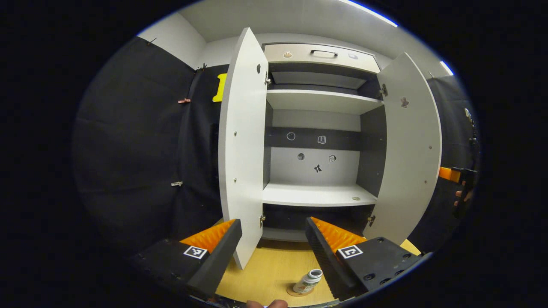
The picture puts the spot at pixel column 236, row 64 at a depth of 0.206 meters.
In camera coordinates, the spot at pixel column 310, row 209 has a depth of 0.711 meters.
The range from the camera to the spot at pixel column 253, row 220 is 0.373 meters.
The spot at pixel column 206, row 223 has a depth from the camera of 1.027 meters.
